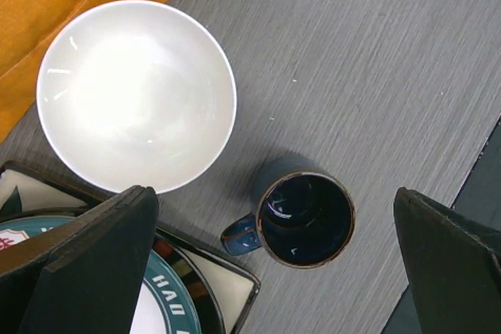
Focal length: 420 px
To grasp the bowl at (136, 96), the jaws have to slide left.
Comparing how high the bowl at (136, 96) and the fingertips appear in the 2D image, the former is higher.
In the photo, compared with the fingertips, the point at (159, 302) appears lower.
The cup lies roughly 175 mm from the fingertips.
